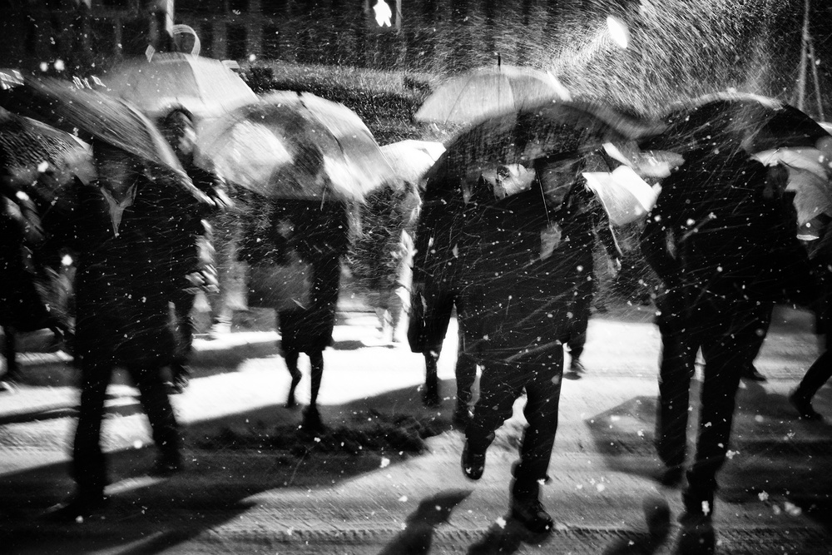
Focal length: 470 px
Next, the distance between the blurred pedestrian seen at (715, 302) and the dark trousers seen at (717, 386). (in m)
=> Estimated: 0.42 m.
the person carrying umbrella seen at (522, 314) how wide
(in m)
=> I'd put it at 0.50 m.
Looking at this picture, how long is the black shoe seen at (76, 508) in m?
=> It's about 0.30 m long.
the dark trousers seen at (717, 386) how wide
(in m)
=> roughly 0.38 m
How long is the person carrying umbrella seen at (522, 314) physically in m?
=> That's around 1.67 m.
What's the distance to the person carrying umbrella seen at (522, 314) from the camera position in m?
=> Somewhere near 2.20 m.
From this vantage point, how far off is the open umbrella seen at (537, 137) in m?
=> Somewhere near 2.08 m.
